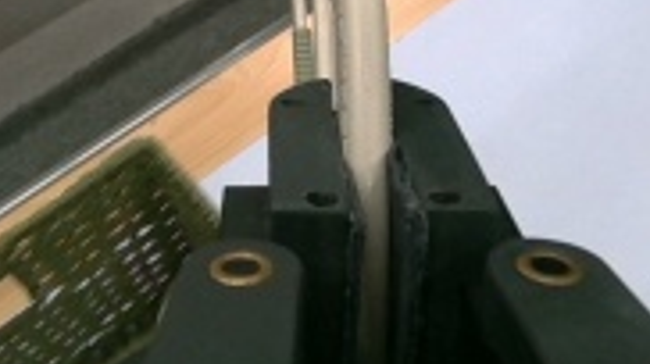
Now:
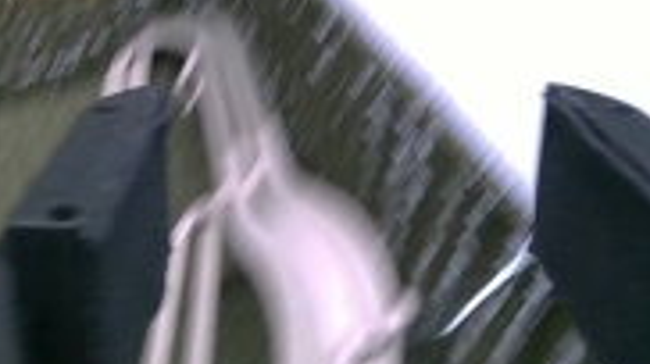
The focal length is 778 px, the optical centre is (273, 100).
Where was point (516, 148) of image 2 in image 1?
hidden
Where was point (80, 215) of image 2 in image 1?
on the gripper
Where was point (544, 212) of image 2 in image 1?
on the gripper
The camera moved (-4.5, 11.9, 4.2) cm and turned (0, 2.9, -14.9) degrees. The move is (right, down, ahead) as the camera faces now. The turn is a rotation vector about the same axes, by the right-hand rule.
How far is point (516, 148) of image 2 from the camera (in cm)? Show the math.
Same point in image 1: hidden, so can't triangulate
Depth by eye ≈ 38.0 cm
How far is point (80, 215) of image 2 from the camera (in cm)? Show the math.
Same point in image 1: it moves with the camera, so can't triangulate
Depth by eye ≈ 7.1 cm
